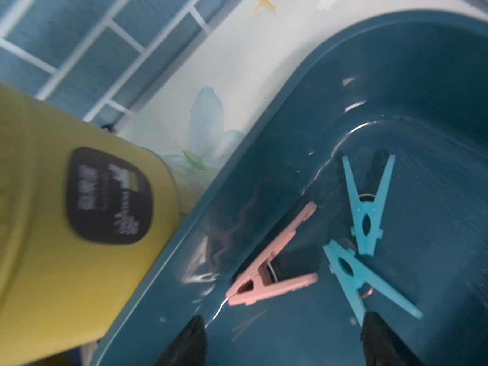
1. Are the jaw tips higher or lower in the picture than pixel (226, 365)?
higher
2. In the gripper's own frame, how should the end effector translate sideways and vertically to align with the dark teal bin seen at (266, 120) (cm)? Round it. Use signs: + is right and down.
[-1, -6]
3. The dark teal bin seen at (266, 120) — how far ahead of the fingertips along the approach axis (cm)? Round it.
5
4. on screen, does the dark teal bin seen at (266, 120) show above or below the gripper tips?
above
